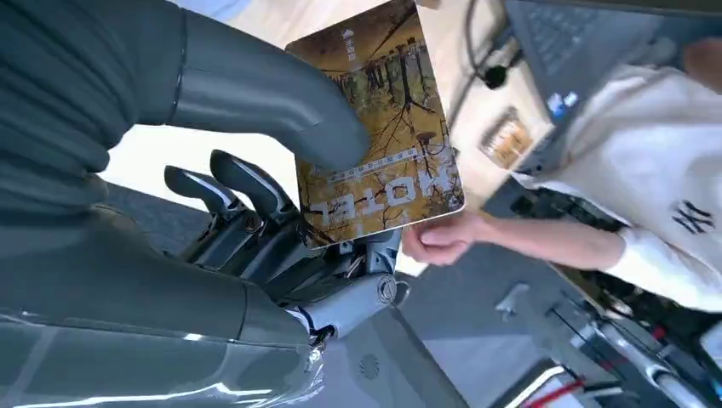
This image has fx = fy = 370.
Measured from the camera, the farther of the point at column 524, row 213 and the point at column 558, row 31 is the point at column 524, row 213.
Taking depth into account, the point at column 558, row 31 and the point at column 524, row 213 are 188 centimeters apart.
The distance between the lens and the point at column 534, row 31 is 38 centimeters.
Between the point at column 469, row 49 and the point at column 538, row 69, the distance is 12 centimeters.
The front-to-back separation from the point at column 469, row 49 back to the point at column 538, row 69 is 6 centimeters.
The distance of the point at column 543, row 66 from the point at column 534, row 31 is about 6 centimeters.
